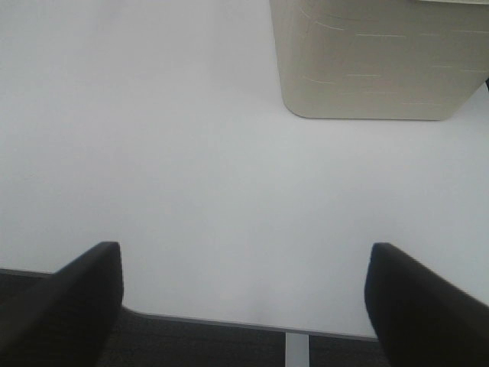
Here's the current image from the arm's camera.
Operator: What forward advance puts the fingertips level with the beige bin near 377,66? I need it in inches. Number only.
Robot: 11.2
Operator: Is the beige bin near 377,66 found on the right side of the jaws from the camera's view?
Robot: Yes
